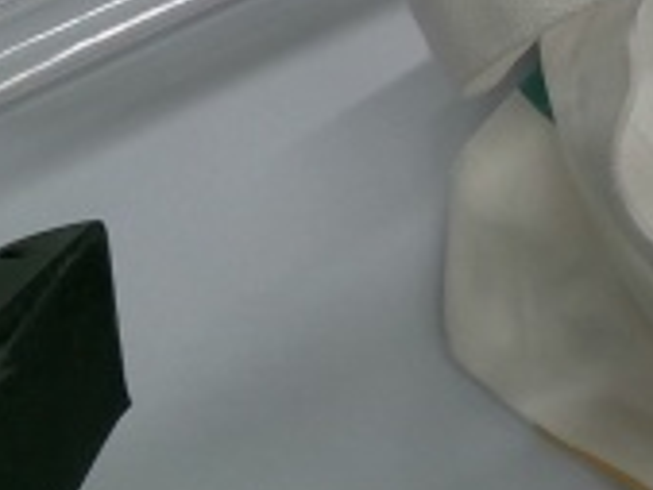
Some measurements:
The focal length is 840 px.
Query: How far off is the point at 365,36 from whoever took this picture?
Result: It's 214 millimetres away.
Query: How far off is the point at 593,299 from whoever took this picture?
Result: It's 212 millimetres away.
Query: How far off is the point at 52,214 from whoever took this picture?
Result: It's 215 millimetres away.
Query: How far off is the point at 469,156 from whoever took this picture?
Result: It's 206 millimetres away.
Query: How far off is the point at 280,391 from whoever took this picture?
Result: It's 221 millimetres away.
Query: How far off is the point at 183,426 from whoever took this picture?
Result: It's 221 millimetres away.
